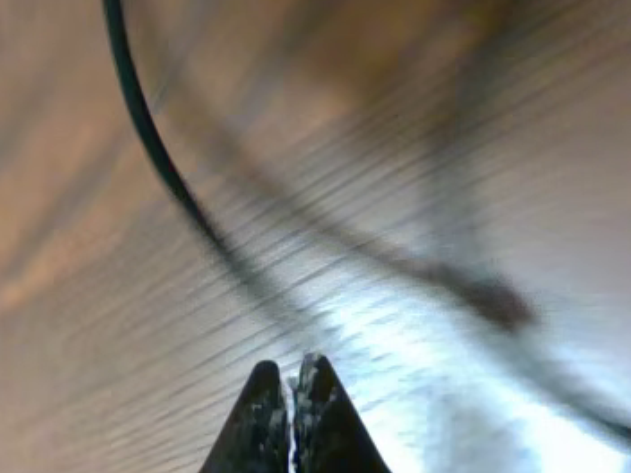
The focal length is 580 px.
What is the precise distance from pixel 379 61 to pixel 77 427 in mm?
147

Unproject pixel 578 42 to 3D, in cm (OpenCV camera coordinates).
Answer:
(5.3, -4.0, 12.0)

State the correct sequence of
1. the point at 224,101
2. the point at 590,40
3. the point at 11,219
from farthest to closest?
the point at 11,219 → the point at 224,101 → the point at 590,40

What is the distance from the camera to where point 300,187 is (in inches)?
5.64

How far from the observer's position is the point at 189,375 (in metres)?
0.17

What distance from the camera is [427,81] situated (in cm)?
12.9

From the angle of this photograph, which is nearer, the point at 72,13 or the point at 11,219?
the point at 72,13

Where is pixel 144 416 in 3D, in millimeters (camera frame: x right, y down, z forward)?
(-53, 55, 178)

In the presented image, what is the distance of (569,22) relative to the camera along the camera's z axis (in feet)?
0.39

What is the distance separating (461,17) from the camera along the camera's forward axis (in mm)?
123

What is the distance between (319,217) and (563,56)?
6.4 cm

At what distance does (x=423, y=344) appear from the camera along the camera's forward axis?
14.9 centimetres

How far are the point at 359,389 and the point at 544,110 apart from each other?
83mm

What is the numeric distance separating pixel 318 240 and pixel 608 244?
0.214 ft

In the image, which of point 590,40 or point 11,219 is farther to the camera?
point 11,219

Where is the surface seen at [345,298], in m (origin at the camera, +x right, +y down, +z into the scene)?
(0.007, 0.016, 0.150)

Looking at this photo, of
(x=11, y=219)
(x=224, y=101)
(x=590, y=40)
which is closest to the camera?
(x=590, y=40)

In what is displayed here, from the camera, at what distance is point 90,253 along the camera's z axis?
0.538 ft

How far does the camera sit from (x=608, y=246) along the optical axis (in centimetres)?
13.2

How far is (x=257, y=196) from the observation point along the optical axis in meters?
0.15

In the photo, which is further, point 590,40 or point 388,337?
point 388,337

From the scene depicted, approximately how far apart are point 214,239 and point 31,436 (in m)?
0.10

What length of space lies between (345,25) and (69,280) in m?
0.11
